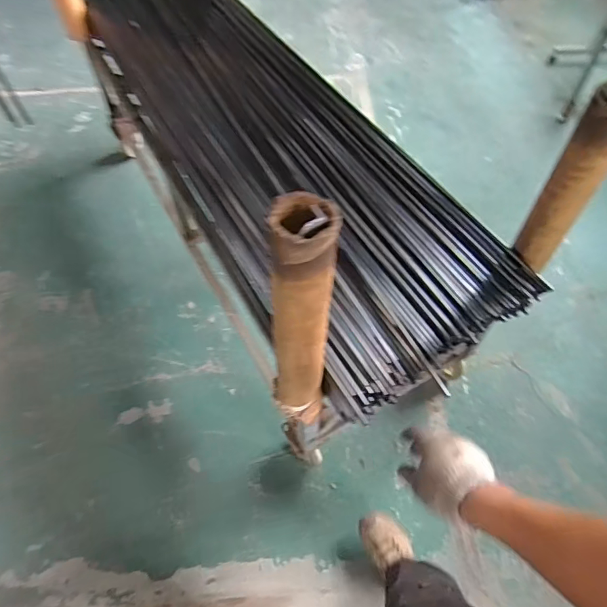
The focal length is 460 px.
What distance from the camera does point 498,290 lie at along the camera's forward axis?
99.4 centimetres

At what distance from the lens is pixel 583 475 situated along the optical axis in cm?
139.4

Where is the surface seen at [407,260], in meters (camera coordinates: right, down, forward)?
(0.234, -0.097, 1.026)

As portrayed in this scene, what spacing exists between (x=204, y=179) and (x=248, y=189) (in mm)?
143

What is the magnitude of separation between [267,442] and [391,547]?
46.3cm

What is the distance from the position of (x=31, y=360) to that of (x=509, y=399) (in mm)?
1661

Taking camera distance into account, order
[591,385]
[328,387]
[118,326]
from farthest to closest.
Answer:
[118,326]
[591,385]
[328,387]

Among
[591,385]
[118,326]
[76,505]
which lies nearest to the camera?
[76,505]

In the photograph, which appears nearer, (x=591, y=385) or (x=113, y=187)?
(x=591, y=385)

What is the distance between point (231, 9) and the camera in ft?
5.712

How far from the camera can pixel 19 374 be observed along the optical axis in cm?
158.6

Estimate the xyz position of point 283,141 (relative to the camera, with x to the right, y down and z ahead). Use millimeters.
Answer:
(-55, -447, 1263)

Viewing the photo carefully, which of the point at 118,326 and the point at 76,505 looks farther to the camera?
the point at 118,326

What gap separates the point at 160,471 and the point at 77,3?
171.5 centimetres

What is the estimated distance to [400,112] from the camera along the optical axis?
100.17 inches

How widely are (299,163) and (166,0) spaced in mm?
1095

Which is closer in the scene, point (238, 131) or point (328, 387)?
point (328, 387)

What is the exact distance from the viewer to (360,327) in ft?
3.045

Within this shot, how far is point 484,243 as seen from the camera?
1.065 metres

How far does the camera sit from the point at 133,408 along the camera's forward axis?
1.523 metres

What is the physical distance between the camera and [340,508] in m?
1.358

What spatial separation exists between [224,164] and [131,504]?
1.022 meters

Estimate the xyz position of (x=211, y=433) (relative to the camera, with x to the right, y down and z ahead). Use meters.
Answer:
(-0.293, 0.414, 1.457)
